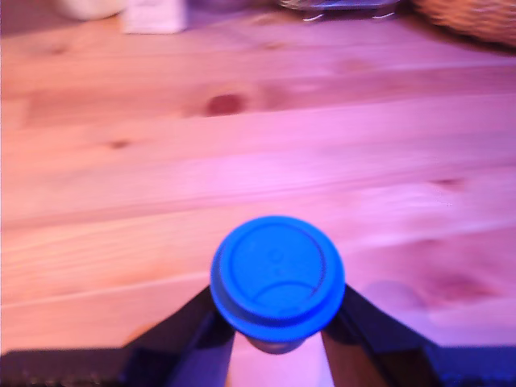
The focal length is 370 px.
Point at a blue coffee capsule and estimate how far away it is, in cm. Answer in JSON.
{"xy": [276, 277], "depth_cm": 8.5}
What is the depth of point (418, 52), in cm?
36.8
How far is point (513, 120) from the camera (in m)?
0.32
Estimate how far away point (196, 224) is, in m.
0.23
